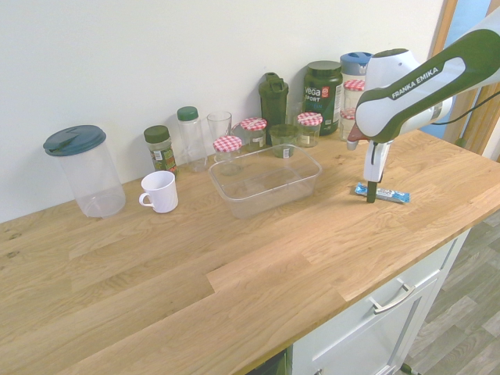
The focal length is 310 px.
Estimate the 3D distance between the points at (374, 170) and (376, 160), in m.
0.02
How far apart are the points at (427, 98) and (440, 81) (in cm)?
2.8
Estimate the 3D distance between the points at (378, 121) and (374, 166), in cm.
15.7
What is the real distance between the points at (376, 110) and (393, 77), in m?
0.12
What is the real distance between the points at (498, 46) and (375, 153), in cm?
30.1
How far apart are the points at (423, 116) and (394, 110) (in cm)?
7.7
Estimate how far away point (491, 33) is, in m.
0.36
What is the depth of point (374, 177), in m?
0.67
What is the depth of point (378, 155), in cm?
64.6
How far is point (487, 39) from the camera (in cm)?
36.4
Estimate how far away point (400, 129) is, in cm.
52.5
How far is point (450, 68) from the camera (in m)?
0.41
